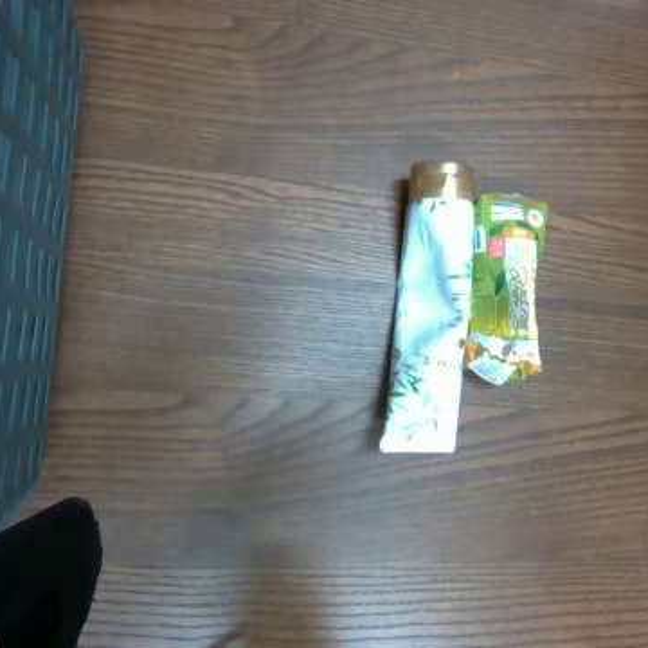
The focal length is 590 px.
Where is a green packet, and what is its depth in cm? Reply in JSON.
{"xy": [504, 360], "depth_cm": 41.9}
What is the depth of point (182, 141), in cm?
42.6
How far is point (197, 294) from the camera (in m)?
0.42
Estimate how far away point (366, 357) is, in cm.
44.5
